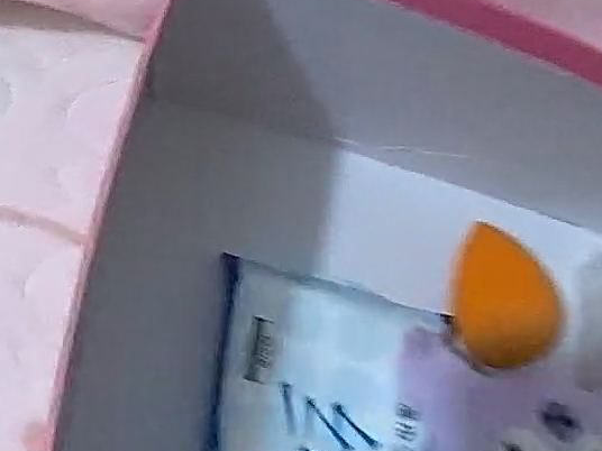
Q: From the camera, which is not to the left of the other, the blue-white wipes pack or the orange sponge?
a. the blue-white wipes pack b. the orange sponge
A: b
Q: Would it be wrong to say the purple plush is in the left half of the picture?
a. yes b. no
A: a
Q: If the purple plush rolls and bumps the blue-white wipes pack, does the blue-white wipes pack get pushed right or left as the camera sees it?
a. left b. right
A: a
